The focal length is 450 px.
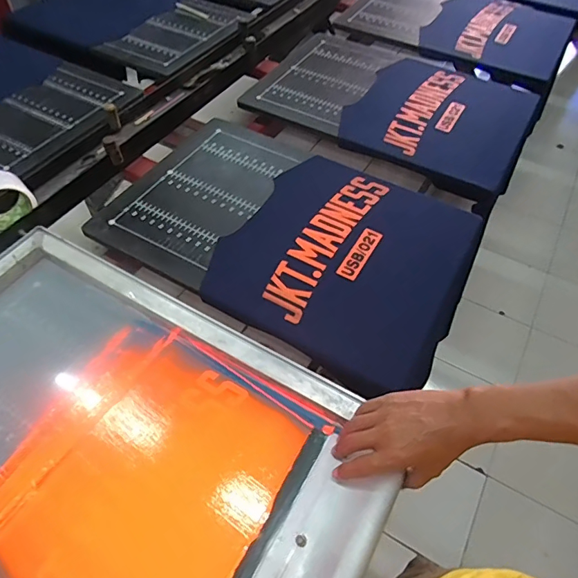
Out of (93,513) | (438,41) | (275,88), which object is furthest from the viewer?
(438,41)

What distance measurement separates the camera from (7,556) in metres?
0.485

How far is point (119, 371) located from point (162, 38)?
94.9 centimetres

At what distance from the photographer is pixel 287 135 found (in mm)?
960

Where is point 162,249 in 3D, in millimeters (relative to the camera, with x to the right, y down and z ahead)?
(-210, -65, 749)

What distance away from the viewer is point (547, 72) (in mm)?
1238

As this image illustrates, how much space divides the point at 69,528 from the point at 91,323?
0.886 feet

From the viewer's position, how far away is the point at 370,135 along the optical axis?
3.110 ft

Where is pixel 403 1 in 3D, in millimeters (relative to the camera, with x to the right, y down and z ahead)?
(334, -840, 1315)

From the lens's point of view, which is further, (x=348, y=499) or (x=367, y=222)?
(x=367, y=222)

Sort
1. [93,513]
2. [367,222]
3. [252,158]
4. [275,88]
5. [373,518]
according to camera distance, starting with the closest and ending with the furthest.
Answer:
[373,518]
[93,513]
[367,222]
[252,158]
[275,88]

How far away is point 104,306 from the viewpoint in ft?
2.200

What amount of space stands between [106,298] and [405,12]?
3.850 ft

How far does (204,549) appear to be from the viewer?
0.515 meters

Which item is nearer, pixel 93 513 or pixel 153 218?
pixel 93 513

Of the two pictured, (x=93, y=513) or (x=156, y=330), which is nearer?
(x=93, y=513)

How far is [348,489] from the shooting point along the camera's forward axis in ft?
1.608

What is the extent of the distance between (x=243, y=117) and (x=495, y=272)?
3.725 feet

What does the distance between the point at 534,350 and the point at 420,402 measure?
124.9cm

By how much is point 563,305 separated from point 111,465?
5.266ft

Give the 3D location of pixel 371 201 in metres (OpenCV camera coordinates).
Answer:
(0.152, -0.161, 0.828)

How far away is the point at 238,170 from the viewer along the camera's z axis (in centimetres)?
87.3

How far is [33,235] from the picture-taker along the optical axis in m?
0.728
